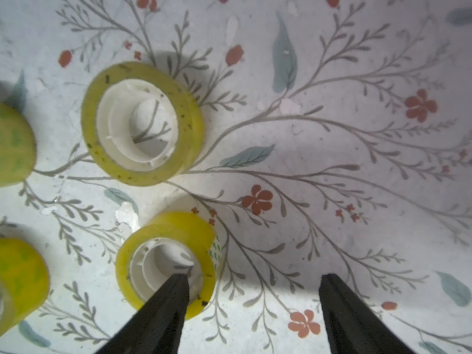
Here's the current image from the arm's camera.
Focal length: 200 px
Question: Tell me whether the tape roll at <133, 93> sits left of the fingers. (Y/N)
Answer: Y.

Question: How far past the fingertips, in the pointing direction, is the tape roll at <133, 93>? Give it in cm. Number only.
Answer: 3.1

